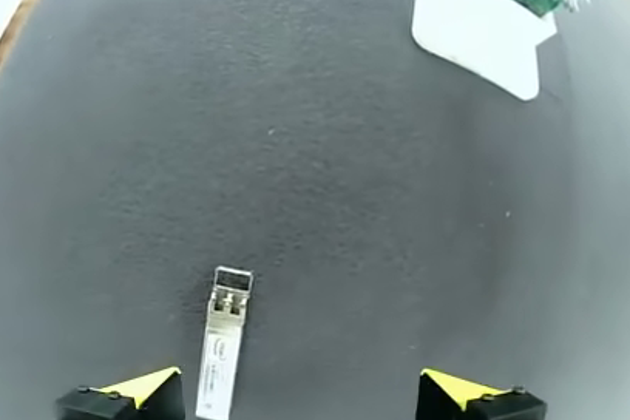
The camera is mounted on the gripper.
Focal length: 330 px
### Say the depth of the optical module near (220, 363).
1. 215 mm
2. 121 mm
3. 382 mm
2

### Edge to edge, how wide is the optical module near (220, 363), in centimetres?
1.5 cm.

